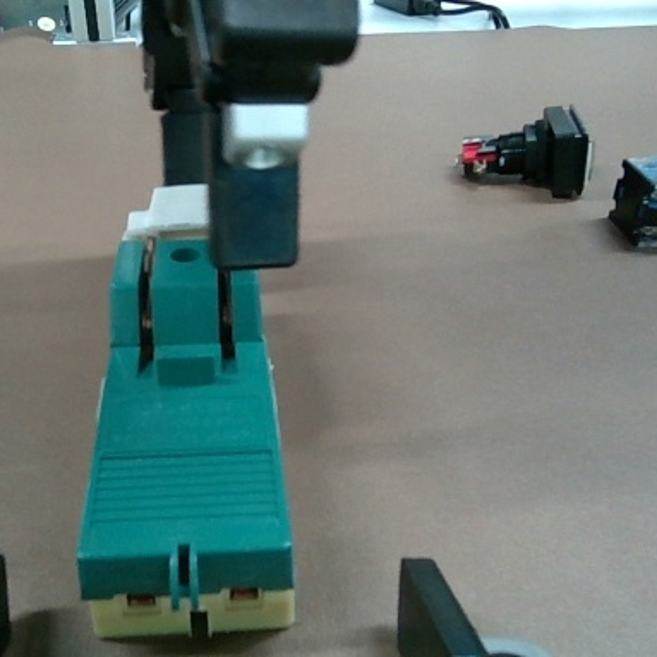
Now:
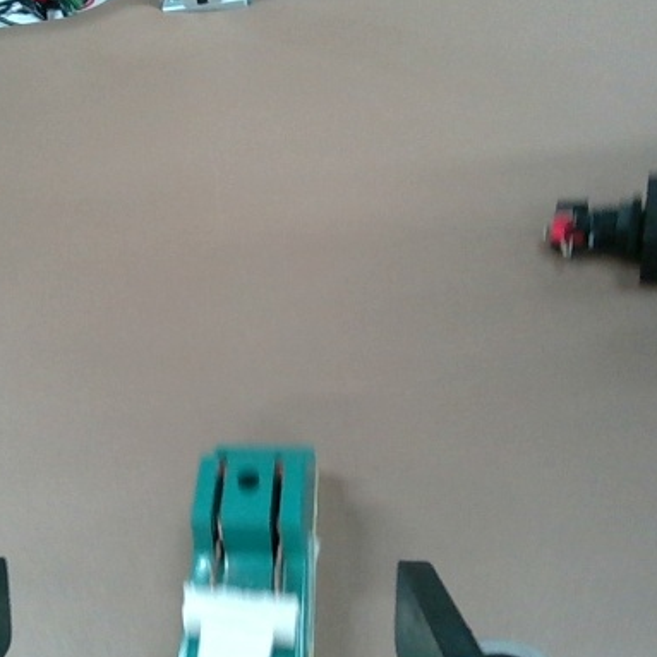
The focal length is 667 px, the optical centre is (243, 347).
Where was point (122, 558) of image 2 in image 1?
out of view
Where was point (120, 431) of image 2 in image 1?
[0, 311]
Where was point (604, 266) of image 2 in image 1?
[517, 188]
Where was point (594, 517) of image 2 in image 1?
[571, 350]
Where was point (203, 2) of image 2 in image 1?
[95, 40]
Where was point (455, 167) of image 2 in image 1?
[357, 132]
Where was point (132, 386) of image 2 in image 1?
[17, 277]
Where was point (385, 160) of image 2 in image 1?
hidden
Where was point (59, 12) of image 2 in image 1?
out of view
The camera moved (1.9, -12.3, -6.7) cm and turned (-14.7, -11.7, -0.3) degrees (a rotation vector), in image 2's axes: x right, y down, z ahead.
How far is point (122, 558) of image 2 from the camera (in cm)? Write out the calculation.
Match in image 1: out of view, so can't triangulate
Depth by eye ≈ 28.5 cm
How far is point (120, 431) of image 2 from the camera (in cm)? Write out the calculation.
Match in image 1: (0, 311)
Lens distortion: small
Corrected for the turn = (0, 311) rotated by (14.7, 11.7, 0.3) degrees = (139, 138)
Shift in y = 138 − 431 = -293 px
Pixels from centre = 138 − 347 = -209 px
Depth = (focal length × move down − pixels from centre × move ahead) / shift = (667 × (-12.3) − (-209) × (-6.7)) / (-293) = (-8204.1 − 1400.3) / (-293) = -9604.4 / (-293) = 32.8 cm
